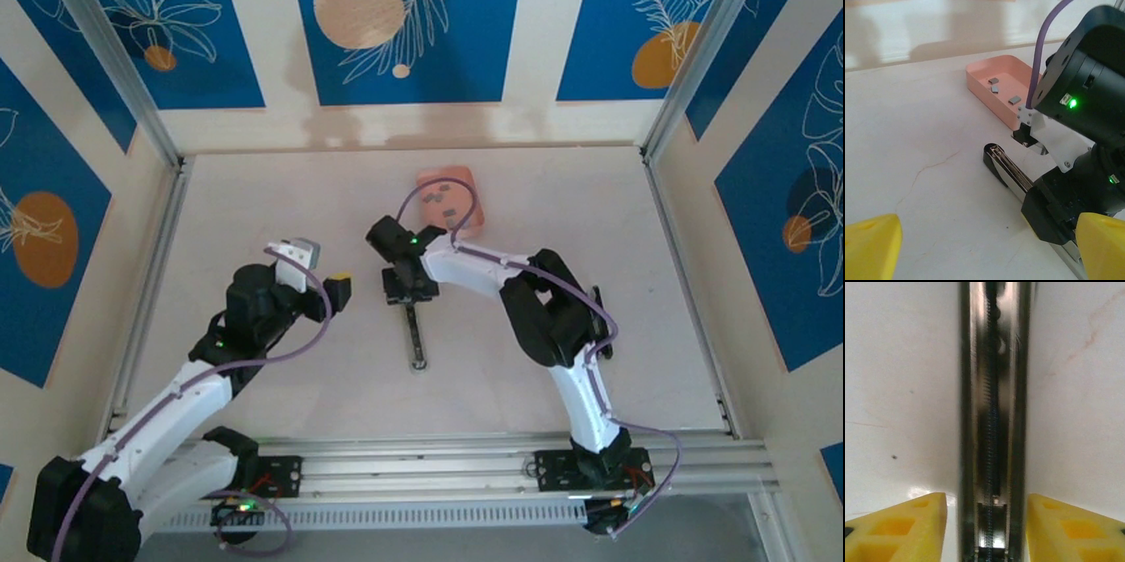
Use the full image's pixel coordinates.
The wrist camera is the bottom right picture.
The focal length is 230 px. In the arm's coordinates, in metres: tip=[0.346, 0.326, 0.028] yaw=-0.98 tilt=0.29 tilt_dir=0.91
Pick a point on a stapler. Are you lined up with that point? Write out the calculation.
Stapler: pixel (992, 398)
Where the gripper would land: (985, 503)
Offset right in the picture ≈ 0.002 m
Offset up in the picture ≈ 0.043 m
Picture right, in the arm's axes = (cos(yaw), sin(yaw)) = (cos(-0.98), sin(-0.98)) = (0.557, -0.830)
Picture up, in the arm's axes = (-sin(yaw), cos(yaw)) = (0.830, 0.557)
Move = offset right * picture right + offset up * picture up = 0.002 * (0.557, -0.830) + 0.043 * (0.830, 0.557) = (0.037, 0.022) m
Target = tip + move = (0.346, 0.326) + (0.037, 0.022) = (0.383, 0.348) m
Length of the move = sqrt(0.037^2 + 0.022^2) = 0.043 m
Lined up (within 0.02 m)? 0.043 >= 0.02, so no
